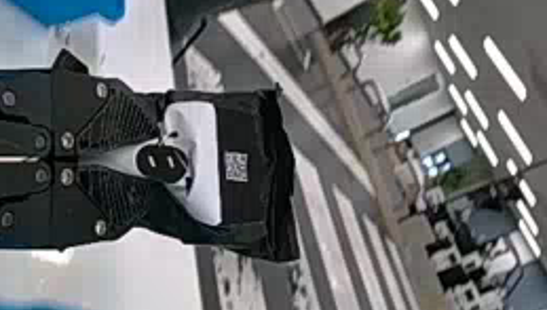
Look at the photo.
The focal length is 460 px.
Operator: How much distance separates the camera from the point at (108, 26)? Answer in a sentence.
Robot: I'd estimate 60.0 cm.
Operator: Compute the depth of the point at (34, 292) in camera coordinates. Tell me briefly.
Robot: Roughly 33.5 cm.
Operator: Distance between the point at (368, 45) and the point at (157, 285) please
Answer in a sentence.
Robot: It comes to 705.1 cm.
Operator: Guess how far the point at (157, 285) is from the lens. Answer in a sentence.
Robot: The depth is 45.4 cm.
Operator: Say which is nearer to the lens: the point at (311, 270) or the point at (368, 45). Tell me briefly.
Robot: Should be the point at (311, 270).
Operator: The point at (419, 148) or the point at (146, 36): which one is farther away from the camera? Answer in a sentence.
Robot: The point at (419, 148) lies farther out.
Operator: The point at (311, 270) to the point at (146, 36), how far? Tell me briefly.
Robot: Around 265.8 cm, point to point.
